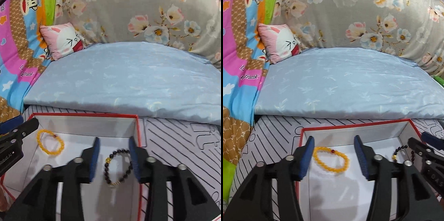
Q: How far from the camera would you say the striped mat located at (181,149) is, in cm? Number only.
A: 16.6
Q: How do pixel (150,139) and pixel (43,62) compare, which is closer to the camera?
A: pixel (150,139)
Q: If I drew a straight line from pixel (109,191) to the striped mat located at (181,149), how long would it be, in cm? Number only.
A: 15.6
